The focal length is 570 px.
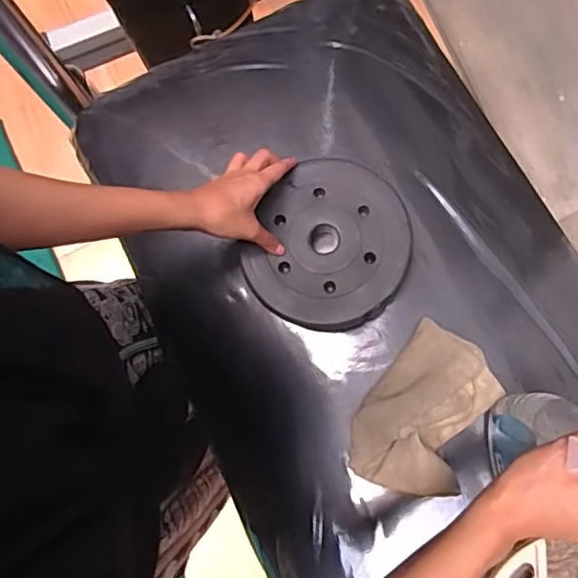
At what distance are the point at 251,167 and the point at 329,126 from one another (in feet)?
0.487

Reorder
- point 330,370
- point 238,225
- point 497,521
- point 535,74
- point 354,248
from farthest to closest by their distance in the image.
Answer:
1. point 535,74
2. point 330,370
3. point 354,248
4. point 238,225
5. point 497,521

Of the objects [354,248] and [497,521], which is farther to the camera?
[354,248]

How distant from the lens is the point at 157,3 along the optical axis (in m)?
0.831

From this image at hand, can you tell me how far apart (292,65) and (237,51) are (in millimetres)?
71

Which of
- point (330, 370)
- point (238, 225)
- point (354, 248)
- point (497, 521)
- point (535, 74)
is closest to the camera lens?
point (497, 521)

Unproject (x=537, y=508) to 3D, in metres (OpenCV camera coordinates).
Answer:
(0.157, 0.137, 0.362)

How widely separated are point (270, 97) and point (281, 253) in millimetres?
212

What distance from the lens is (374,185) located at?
56.8 cm

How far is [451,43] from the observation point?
125.9 centimetres

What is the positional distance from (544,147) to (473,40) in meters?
0.296

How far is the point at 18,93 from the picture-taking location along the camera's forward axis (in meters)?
1.309

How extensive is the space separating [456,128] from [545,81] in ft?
2.649

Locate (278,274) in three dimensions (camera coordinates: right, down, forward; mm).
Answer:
(-9, -16, 564)

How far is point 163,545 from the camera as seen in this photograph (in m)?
0.563

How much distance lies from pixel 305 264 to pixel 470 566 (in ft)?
0.978

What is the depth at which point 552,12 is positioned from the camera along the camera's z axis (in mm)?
1237

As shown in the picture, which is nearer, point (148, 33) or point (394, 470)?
point (394, 470)

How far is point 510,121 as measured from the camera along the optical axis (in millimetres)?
1247

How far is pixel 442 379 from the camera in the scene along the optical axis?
0.524 m

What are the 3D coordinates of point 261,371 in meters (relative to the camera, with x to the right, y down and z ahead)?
(-0.027, 0.084, 0.609)

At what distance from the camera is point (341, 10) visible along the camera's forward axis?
2.215 ft

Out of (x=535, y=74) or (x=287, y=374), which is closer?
(x=287, y=374)
